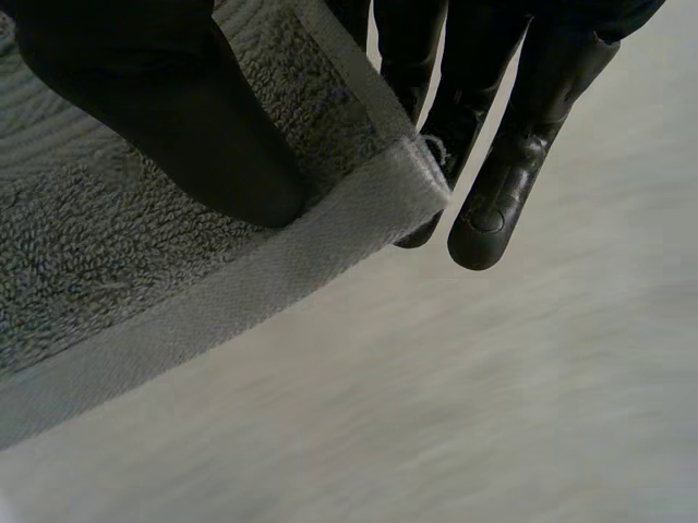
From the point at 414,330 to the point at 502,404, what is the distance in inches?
4.11

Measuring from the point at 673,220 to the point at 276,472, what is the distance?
40.1 centimetres

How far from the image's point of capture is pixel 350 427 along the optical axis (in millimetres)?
364

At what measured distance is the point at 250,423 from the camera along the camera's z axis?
356 millimetres

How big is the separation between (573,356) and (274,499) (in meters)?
0.286

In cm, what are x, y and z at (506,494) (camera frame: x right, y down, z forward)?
(14.4, 21.1, 38.0)

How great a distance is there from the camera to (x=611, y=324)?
372 mm

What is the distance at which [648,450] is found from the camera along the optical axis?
38.8 cm

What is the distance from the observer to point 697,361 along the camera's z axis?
0.380 m

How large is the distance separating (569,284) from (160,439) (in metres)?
0.366

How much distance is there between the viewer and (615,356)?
1.232 feet

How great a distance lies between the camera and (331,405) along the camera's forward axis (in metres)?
0.360

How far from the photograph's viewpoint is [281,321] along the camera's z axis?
1.150 ft

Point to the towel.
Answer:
(164, 272)

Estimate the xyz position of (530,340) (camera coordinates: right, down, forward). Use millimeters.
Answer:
(160, 71, 369)
